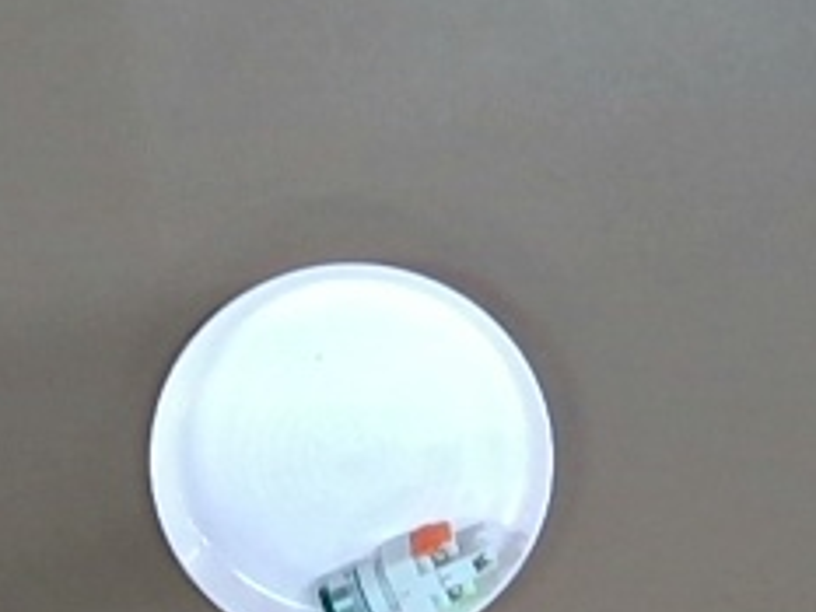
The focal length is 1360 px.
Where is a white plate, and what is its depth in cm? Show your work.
Location: (355, 403)
Opposite edges: (152, 459), (551, 459)
Size in pixels = 551 - 152 = 399 px
True size ≈ 18.4 cm
Depth = focal length * true size / size in pixels = 1360 * 18.4 / 399 = 62.7 cm
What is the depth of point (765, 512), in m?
0.647
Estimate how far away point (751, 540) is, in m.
0.650
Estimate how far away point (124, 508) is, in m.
0.642
